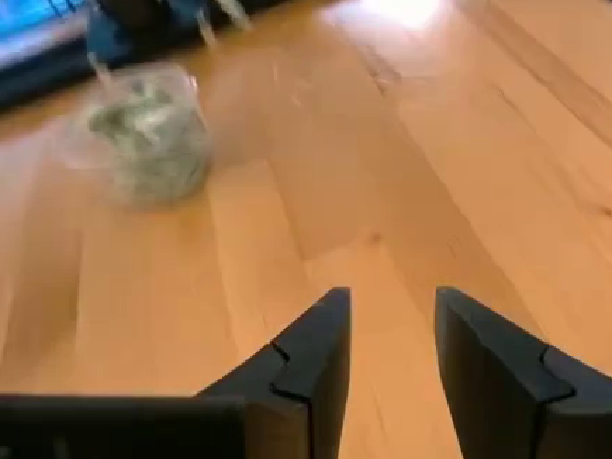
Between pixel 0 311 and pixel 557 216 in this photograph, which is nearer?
pixel 557 216

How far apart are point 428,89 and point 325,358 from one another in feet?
0.98

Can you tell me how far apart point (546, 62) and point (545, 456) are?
32.7 centimetres

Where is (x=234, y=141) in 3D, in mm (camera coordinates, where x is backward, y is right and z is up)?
(-354, -54, 67)

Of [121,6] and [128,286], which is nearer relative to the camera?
[128,286]

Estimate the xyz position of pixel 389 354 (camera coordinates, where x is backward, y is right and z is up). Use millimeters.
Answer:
(-220, 41, -61)

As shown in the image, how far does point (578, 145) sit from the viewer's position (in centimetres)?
26.1

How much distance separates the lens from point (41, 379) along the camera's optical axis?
0.888 ft

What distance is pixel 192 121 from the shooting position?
316 millimetres

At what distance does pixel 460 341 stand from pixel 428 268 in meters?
0.16

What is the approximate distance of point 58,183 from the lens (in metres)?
0.39

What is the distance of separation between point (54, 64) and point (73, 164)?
233mm

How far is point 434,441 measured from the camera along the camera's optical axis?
191mm

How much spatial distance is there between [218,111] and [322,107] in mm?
91

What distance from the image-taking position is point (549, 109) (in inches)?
11.21

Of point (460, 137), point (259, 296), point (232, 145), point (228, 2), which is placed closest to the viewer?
point (259, 296)

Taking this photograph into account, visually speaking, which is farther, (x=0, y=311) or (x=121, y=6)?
(x=121, y=6)

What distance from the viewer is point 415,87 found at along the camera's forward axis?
333mm

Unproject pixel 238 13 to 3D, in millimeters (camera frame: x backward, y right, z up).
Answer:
(-444, -64, 209)

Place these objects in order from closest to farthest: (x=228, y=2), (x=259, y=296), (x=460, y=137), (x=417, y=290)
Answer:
(x=417, y=290), (x=259, y=296), (x=460, y=137), (x=228, y=2)

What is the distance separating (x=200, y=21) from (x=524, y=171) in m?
0.34

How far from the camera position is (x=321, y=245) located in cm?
27.1

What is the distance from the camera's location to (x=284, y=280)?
0.864 ft
